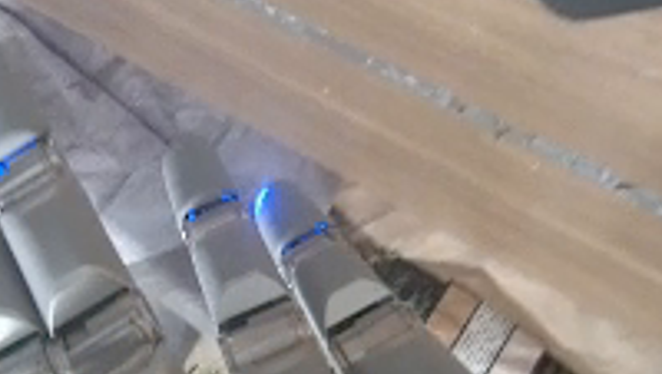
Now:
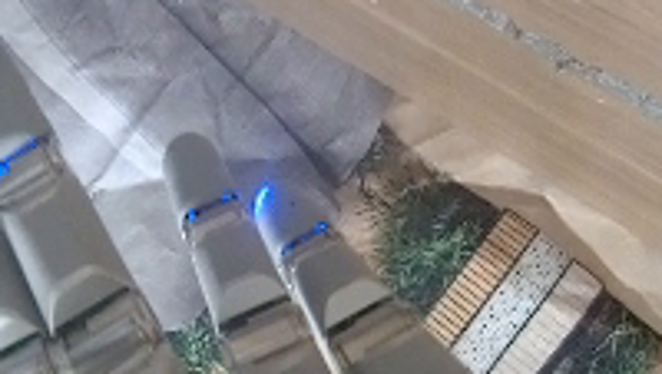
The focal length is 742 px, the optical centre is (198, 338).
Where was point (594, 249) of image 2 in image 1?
[533, 314]
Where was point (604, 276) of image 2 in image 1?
[544, 338]
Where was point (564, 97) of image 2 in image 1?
[501, 167]
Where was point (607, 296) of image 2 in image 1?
[548, 358]
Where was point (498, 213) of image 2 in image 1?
[443, 285]
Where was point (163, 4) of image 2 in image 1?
[123, 105]
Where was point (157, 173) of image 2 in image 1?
hidden
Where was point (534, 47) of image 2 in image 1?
[474, 121]
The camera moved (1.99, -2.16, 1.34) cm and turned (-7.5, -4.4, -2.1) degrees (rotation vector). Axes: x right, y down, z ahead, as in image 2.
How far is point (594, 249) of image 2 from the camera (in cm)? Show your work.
In image 1: (533, 314)
Lens distortion: small, but non-square pixels can throw off triangulation
Estimated depth: about 54.6 cm
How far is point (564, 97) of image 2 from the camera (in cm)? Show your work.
In image 1: (501, 167)
Lens distortion: small, but non-square pixels can throw off triangulation
Estimated depth: about 35.8 cm
